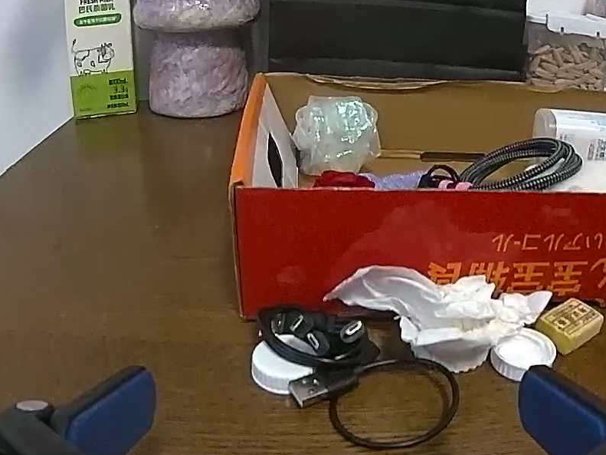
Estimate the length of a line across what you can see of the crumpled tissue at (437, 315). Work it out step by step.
Actual span ≈ 8.3 cm
Opposite edges: (333, 289), (514, 335)
Apparent span = √((514 - 333)² + (335 - 289)²) = 187 px
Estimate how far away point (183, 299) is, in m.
0.295
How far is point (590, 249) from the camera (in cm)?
26.8
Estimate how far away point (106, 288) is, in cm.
29.9
